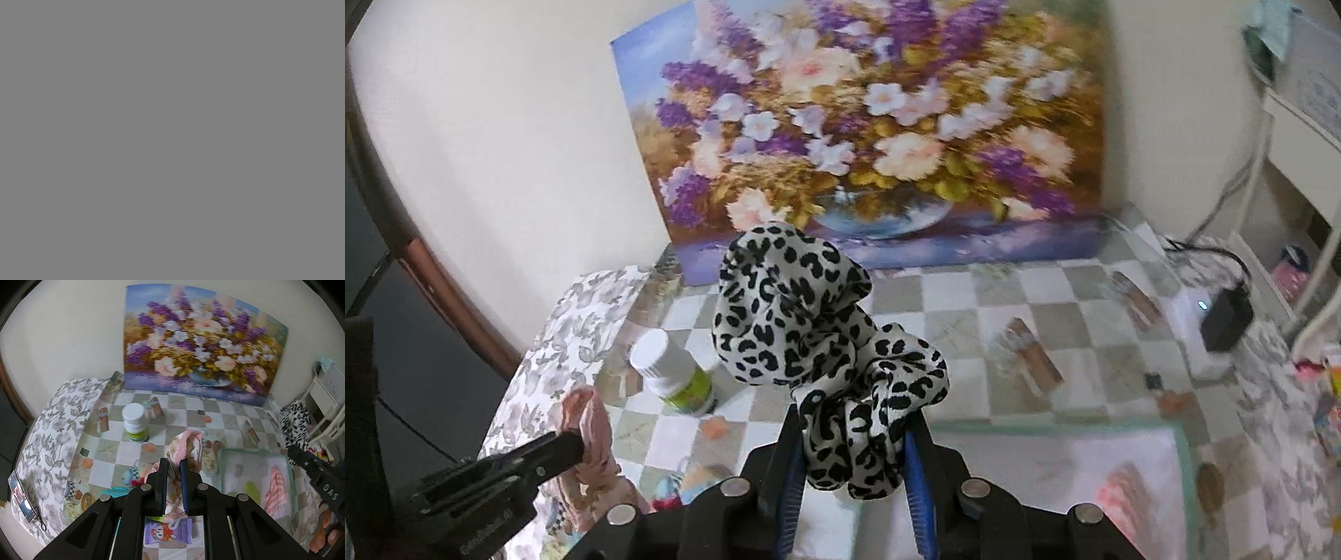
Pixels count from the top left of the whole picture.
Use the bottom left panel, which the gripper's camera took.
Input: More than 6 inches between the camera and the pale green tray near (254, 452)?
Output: Yes.
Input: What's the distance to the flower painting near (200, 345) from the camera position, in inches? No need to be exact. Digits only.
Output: 14
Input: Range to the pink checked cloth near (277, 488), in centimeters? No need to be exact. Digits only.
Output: 27
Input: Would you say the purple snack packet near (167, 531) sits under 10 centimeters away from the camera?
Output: No.
